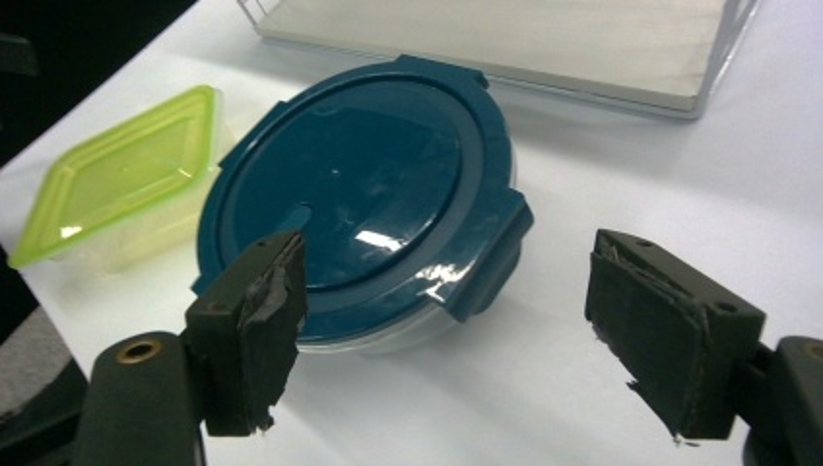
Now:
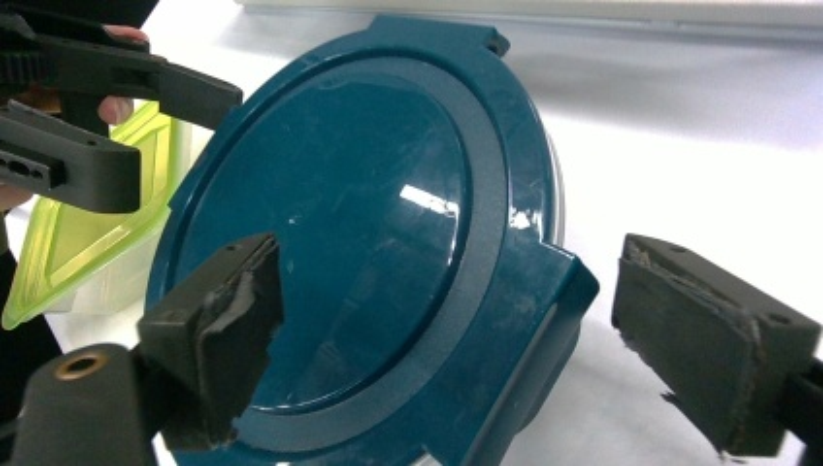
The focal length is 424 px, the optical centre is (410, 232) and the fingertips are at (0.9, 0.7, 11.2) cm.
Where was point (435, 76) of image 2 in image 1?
[440, 97]
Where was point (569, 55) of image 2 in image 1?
[522, 106]
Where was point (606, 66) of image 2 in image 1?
[545, 116]
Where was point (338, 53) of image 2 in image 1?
[370, 73]
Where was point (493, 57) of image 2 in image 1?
[482, 89]
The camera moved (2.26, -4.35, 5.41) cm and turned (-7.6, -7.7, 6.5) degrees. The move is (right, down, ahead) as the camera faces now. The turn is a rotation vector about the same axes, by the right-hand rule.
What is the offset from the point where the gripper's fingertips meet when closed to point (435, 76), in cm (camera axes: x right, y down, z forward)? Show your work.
Same point in image 1: (440, 97)
Lens distortion: small
Corrected for the turn = (440, 97) rotated by (7.6, 7.7, -6.5) degrees = (481, 23)
Parallax in y = 23 - 76 = -53 px
Pixels from centre = 23 - 232 = -209 px
Depth = (focal length × move down - pixels from centre × move ahead) / parallax = (424 × (-4.35) - (-209) × 5.41) / (-53) = (-1844.4 - (-1130.69)) / (-53) = -713.71 / (-53) = 13.5 cm
Right of the camera = (x - centre x) × depth / focal length = (435 - 410) × 13.5 / 424 = 0.8 cm
Down from the camera = (y - centre y) × depth / focal length = (76 - 232) × 13.5 / 424 = -5.0 cm
Offset = (right, down, depth) - fingertips = (0.8, -5.0, 13.5) - (0.9, 0.7, 11.2) = (-0.1, -5.7, 2.3) cm
Would the fingertips close on that exact spot? no
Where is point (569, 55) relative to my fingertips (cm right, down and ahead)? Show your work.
Same point in image 1: (522, 106)
Lens distortion: small
Corrected for the turn = (522, 106) rotated by (7.6, 7.7, -6.5) degrees = (573, 18)
Parallax in y = 18 - 55 = -37 px
Pixels from centre = 18 - 232 = -214 px
Depth = (focal length × move down - pixels from centre × move ahead) / parallax = (424 × (-4.35) - (-214) × 5.41) / (-37) = (-1844.4 - (-1157.74)) / (-37) = -686.66 / (-37) = 18.6 cm
Right of the camera ≈ 7.1 cm
Down from the camera ≈ -7.9 cm
Offset = (right, down, depth) - fingertips = (7.1, -7.9, 18.6) - (0.9, 0.7, 11.2) = (6.2, -8.6, 7.4) cm
Would the fingertips close on that exact spot? no
